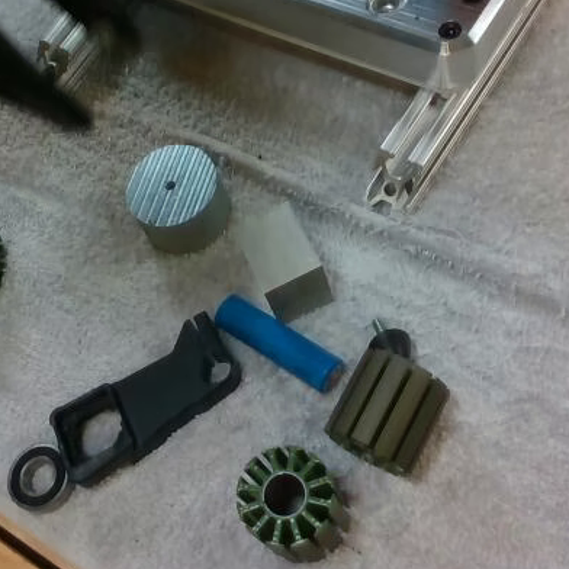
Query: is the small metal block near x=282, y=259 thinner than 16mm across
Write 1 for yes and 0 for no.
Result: 0
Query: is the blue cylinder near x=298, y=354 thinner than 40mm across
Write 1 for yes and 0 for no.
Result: 1
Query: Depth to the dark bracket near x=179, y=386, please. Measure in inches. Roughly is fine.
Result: 16in
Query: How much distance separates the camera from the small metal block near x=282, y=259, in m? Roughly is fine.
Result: 0.40m
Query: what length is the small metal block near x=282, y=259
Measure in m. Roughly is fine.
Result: 0.05m
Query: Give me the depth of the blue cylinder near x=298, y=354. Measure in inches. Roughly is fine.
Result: 16in
